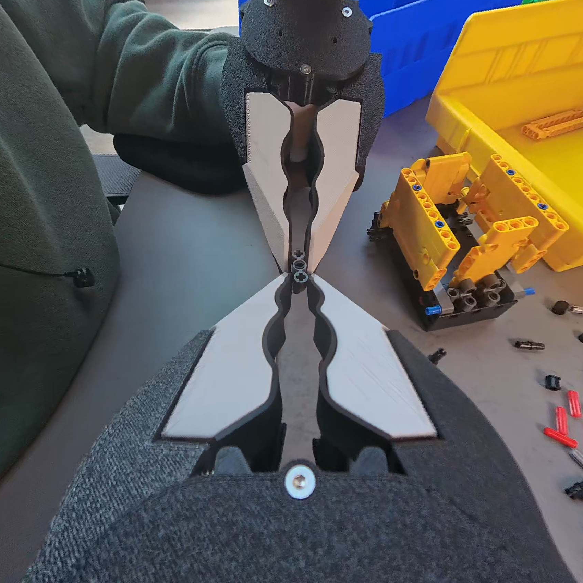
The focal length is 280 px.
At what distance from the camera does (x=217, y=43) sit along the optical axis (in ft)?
0.830

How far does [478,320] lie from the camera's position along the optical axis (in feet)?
0.630

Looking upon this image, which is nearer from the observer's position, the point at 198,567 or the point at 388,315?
the point at 198,567

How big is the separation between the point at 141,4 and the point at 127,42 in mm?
55

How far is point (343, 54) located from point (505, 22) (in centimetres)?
19.9

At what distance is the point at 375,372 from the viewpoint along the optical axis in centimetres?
7.7

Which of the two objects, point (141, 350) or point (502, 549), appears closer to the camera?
point (502, 549)

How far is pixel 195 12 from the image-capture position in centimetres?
258.8

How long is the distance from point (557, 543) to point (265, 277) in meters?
0.235

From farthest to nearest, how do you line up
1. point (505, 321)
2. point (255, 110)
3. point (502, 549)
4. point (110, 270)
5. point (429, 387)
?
1. point (110, 270)
2. point (505, 321)
3. point (255, 110)
4. point (429, 387)
5. point (502, 549)

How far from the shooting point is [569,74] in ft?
0.941

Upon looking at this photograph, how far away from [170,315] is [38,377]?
0.083 m

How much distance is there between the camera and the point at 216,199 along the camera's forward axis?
0.940 feet

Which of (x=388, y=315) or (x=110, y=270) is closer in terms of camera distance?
(x=388, y=315)

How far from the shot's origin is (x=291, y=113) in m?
0.158

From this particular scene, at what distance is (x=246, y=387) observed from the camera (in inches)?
2.91

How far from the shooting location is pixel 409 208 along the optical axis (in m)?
0.177

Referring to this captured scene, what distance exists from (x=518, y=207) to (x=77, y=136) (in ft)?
1.042

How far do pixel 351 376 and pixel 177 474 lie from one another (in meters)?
0.047

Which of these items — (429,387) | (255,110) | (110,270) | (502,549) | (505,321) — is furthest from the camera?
(110,270)

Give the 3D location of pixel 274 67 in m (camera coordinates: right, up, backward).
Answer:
(-0.009, 0.121, -0.157)

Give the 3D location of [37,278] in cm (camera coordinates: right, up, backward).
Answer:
(-15.5, 0.7, -17.8)

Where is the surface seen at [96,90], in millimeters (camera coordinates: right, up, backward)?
(-193, 199, -294)
